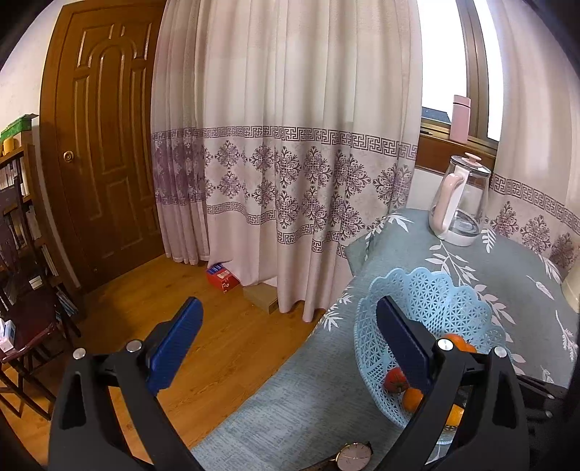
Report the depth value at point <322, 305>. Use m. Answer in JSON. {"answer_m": 1.025}
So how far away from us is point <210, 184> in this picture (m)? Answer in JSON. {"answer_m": 1.062}
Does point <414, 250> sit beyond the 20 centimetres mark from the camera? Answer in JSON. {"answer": true}
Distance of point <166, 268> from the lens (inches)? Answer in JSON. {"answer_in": 56.2}
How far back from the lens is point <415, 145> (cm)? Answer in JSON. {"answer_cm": 56.4}
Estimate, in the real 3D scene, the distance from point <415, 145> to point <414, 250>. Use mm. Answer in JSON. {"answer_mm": 390}
